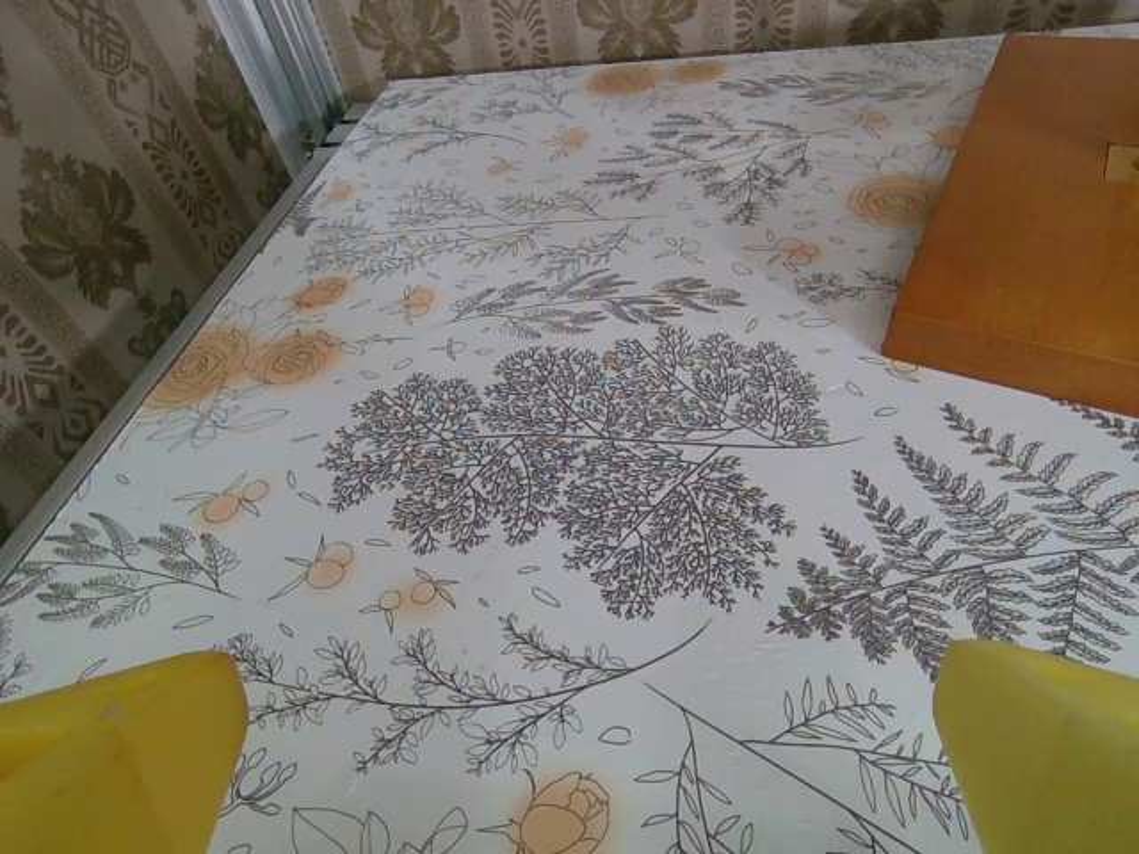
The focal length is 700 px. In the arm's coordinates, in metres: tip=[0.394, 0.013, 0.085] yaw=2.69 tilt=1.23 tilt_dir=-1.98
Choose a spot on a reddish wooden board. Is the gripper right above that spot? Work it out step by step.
Reddish wooden board: at (1018, 298)
Spot straight below the gripper: (629, 823)
Error right in the image ≈ 0.125 m
Error up in the image ≈ 0.126 m
Image right, in the arm's axes = (cos(yaw), sin(yaw)) = (cos(2.69), sin(2.69)) = (-0.900, 0.436)
Image up, in the arm's axes = (-sin(yaw), cos(yaw)) = (-0.436, -0.900)
Move = error right * image right + error up * image up = 0.125 * (-0.900, 0.436) + 0.126 * (-0.436, -0.900) = (-0.167, -0.059) m
Target = tip + move = (0.394, 0.013) + (-0.167, -0.059) = (0.227, -0.046) m
Distance to move = sqrt((-0.167)^2 + (-0.059)^2) = 0.177 m
Lined up (within 0.02 m)? 0.177 >= 0.02, so no
